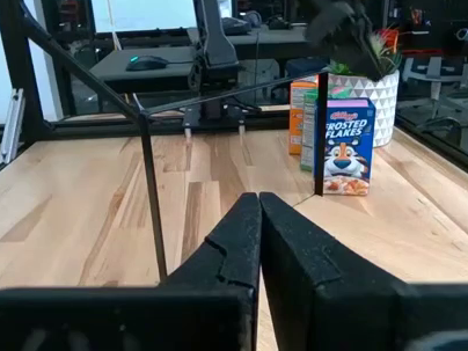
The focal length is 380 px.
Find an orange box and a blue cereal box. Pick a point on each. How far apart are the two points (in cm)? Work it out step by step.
Orange box: pixel (302, 85), depth ≈ 60.5 cm
Blue cereal box: pixel (351, 112), depth ≈ 46.9 cm
Difference across the image ≈ 6.5 cm
Depth difference = 60.5 - 46.9 = 13.6 cm
Distance = sqrt(difference across the image^2 + depth difference^2) = sqrt(6.5^2 + 13.6^2) = 15.1 cm
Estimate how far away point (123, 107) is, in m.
0.733
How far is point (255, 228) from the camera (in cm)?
8.0
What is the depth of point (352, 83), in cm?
61.6
